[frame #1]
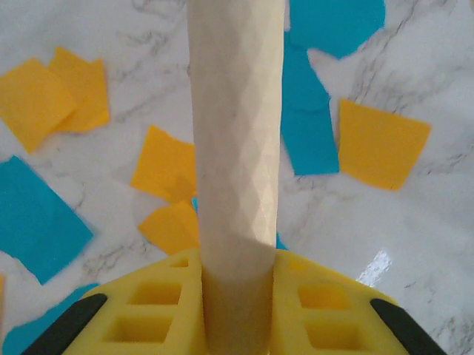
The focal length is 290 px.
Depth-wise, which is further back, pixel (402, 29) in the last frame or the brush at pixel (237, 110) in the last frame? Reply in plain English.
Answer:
Pixel (402, 29) in the last frame, I'd say.
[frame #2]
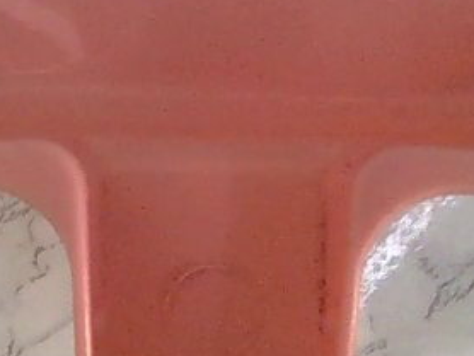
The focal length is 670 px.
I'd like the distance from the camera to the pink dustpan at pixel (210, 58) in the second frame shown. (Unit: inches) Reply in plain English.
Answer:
Somewhere near 3.8in.
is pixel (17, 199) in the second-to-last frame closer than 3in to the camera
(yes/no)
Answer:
No
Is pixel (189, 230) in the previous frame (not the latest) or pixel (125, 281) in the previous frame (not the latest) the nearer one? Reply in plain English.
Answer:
I'd say pixel (125, 281) in the previous frame (not the latest).
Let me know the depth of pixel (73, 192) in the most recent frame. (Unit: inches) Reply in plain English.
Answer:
I'd estimate 2.2in.
